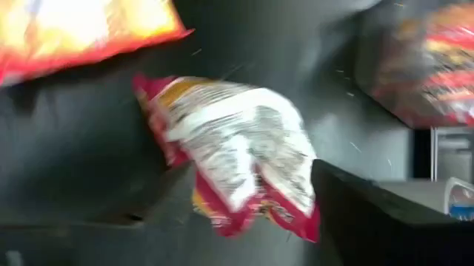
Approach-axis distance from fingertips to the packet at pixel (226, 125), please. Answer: 2.7 centimetres
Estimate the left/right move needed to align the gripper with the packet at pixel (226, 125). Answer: Left: 1.5 centimetres
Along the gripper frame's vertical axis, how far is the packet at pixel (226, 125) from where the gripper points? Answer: Up: 1.3 centimetres
